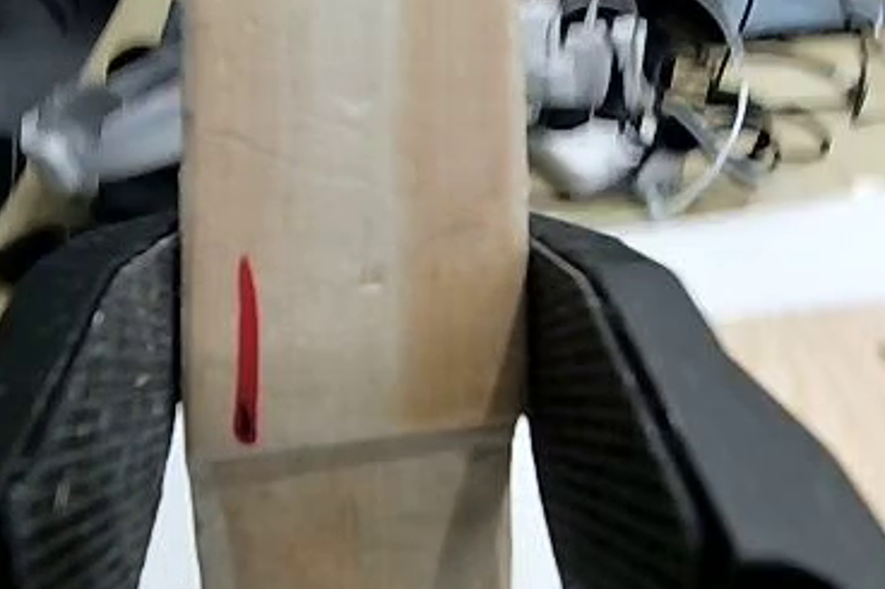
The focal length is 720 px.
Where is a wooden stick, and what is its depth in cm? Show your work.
Position in the image: (354, 198)
Edges: (186, 152), (523, 152)
Size in the image = 523 − 186 = 337 px
Actual size ≈ 3.8 cm
Depth = focal length × actual size / size in the image = 720 × 3.8 / 337 = 8.1 cm
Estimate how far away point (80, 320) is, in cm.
6.4
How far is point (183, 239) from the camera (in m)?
0.082
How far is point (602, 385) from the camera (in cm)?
6.4
